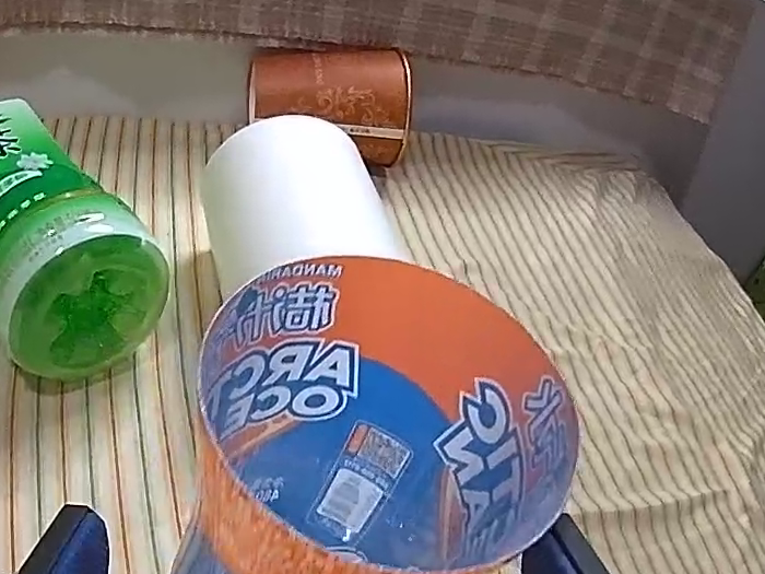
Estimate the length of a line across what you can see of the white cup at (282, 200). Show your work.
Physical size ≈ 6.6 cm
Edges: (204, 216), (373, 182)
Size in pixels = √((373 − 204)² + (216 − 182)²) = 172 px
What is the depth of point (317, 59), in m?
0.337
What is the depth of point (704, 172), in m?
0.540
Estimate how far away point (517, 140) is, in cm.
44.8
